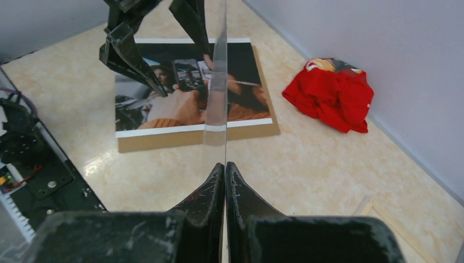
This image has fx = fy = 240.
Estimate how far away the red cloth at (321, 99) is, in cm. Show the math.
True span ≈ 24.0 cm
Edges: (283, 96), (370, 103)
Span in pixels = sqrt((370 - 283)^2 + (103 - 96)^2) = 87 px
Depth = focal length * true span / span in pixels = 240 * 24.0 / 87 = 66.2 cm
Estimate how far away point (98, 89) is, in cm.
58.7
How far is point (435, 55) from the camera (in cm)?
54.8
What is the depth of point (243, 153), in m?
0.599
